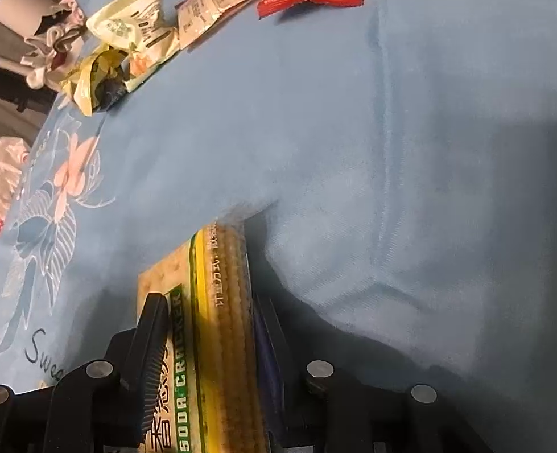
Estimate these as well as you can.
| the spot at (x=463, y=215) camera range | 0.097 m |
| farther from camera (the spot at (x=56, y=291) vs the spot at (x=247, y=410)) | The spot at (x=56, y=291) |
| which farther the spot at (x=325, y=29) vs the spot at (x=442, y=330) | The spot at (x=325, y=29) |
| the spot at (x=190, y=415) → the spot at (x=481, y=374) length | 0.085 m |
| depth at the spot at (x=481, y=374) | 0.077 m |
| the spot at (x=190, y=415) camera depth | 0.094 m |
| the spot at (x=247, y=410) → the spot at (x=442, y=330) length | 0.060 m |
